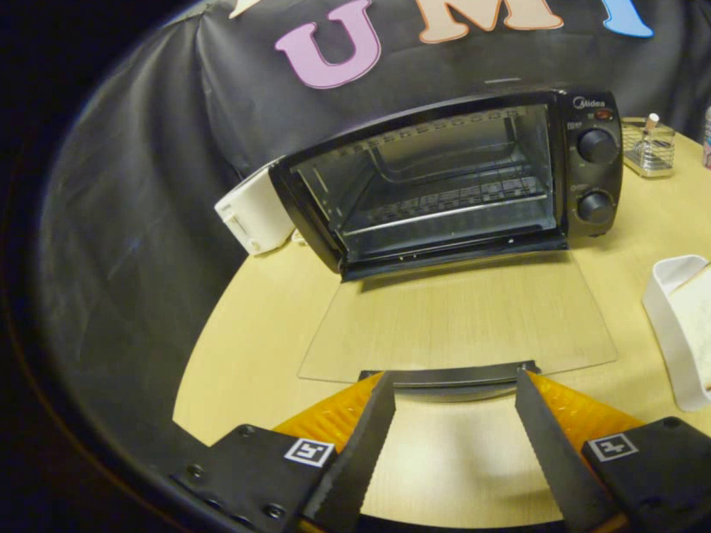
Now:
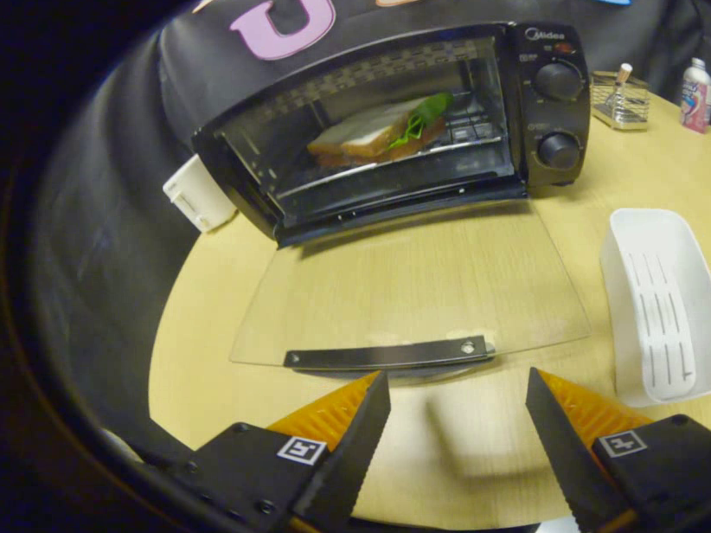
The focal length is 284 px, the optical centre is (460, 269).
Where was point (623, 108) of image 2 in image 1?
[651, 156]
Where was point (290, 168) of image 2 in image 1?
[353, 207]
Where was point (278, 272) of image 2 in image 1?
[342, 302]
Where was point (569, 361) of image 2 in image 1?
[599, 381]
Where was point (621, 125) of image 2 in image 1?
[648, 173]
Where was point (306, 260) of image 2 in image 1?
[367, 293]
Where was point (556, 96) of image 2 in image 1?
[596, 161]
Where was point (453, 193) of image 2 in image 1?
[503, 243]
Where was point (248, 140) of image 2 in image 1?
[319, 179]
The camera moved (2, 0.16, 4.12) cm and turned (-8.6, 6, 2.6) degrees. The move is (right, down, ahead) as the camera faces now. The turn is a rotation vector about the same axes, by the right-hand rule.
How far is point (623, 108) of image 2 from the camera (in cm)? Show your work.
Same point in image 1: (651, 156)
Lens distortion: too large to triangulate
Depth ≈ 31.5 cm
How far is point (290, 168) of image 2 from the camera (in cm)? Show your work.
Same point in image 1: (353, 207)
Lens distortion: too large to triangulate
Depth ≈ 26.3 cm
